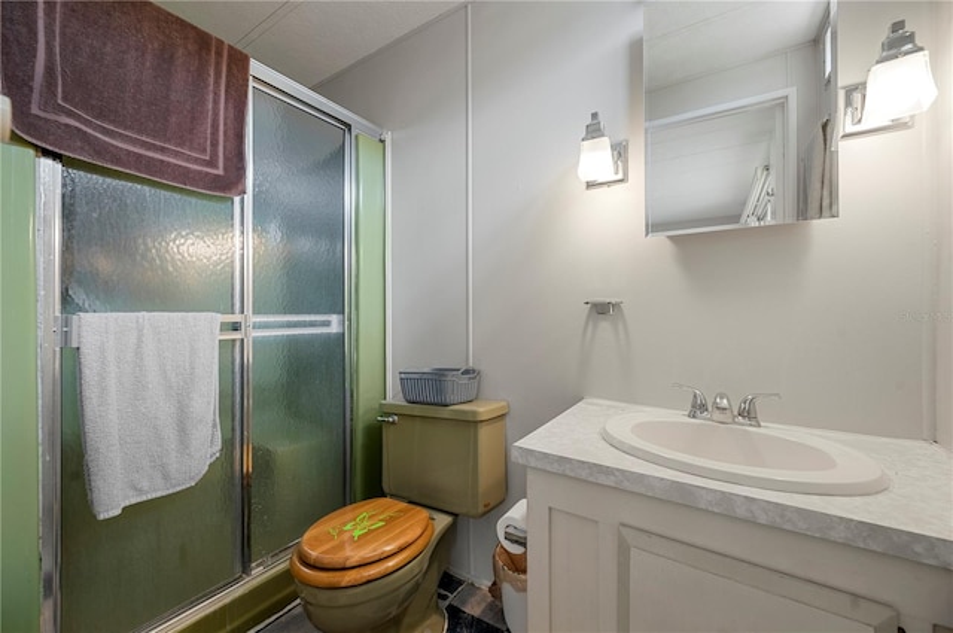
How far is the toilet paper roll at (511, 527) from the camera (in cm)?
113.4
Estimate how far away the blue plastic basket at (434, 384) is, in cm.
145.1
